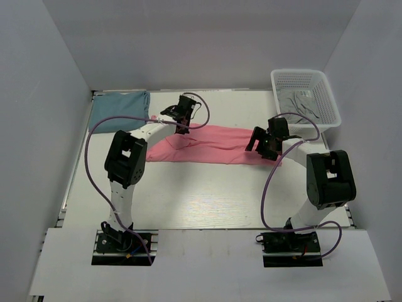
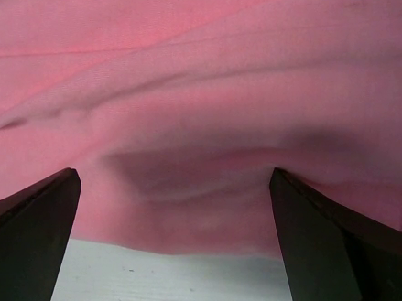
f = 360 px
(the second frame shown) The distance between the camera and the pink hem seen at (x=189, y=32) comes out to 13.9 cm.
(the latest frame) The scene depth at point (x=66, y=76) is 16.7 cm.
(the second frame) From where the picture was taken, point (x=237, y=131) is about 14.7 cm away.
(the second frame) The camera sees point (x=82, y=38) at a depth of 15.6 cm.
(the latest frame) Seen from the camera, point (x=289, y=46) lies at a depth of 12.9 cm.
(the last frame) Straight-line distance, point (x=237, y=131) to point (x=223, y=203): 3.7 cm.
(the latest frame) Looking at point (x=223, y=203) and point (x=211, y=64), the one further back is point (x=223, y=203).
